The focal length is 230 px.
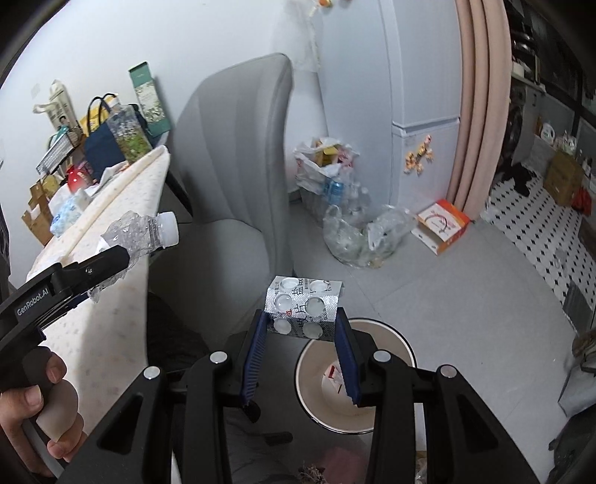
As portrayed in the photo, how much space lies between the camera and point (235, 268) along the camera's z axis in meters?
0.58

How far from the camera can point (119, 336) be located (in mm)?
165

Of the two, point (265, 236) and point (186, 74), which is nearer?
point (265, 236)

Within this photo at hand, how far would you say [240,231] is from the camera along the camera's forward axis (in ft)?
2.18

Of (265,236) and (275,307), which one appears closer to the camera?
(275,307)

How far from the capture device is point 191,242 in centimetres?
68.3

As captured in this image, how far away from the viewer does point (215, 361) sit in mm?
74

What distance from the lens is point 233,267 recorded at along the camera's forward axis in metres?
0.58

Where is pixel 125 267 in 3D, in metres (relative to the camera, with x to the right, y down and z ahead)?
(-0.123, 0.009, 0.129)

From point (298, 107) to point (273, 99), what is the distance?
2.700ft

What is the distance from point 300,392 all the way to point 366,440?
1.552ft

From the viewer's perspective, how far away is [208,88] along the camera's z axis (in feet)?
1.55

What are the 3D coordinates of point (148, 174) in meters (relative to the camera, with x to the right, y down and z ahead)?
(-0.338, -0.183, 0.413)

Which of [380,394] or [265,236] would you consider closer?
[380,394]

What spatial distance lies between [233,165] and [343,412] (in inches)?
28.81

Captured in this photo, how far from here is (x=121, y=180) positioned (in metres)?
0.40

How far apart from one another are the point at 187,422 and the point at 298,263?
3.442ft
